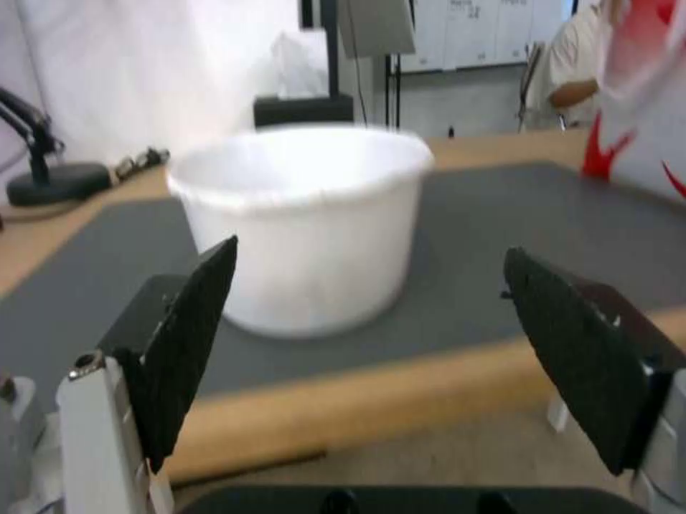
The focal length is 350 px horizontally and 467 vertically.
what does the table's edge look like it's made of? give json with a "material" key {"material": "wood"}
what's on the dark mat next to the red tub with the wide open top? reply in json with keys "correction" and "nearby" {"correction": "the tub is white, not red", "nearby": "a white object with red markings, on the right"}
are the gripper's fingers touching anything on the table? no, they're not touching anything
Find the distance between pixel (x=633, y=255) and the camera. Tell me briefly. About 371 mm from the camera.
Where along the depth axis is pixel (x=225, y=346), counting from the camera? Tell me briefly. About 276 mm from the camera.
